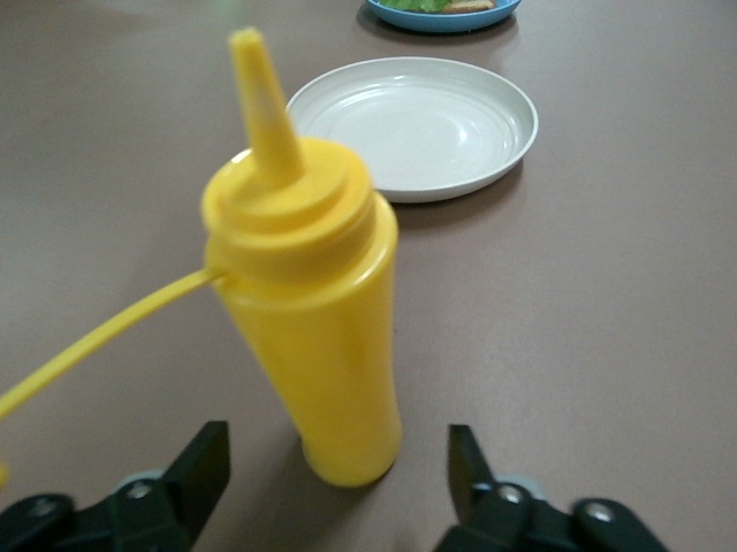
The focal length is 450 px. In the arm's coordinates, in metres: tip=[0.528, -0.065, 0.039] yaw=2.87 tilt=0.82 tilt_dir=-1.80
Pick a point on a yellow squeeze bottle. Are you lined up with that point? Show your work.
Yellow squeeze bottle: pixel (303, 240)
Where the gripper would land if lowered vertically: (341, 439)
Error right in the picture ≈ 0.002 m
Error up in the picture ≈ 0.006 m
Picture right, in the arm's axes = (cos(yaw), sin(yaw)) = (cos(2.87), sin(2.87)) = (-0.963, 0.268)
Picture up, in the arm's axes = (-sin(yaw), cos(yaw)) = (-0.268, -0.963)
Move = error right * picture right + error up * picture up = 0.002 * (-0.963, 0.268) + 0.006 * (-0.268, -0.963) = (-0.004, -0.005) m
Goal = tip + move = (0.528, -0.065) + (-0.004, -0.005) = (0.524, -0.070) m
Distance to move = sqrt((-0.004)^2 + (-0.005)^2) = 0.006 m
Lined up (within 0.02 m)? 0.006 < 0.02, so yes
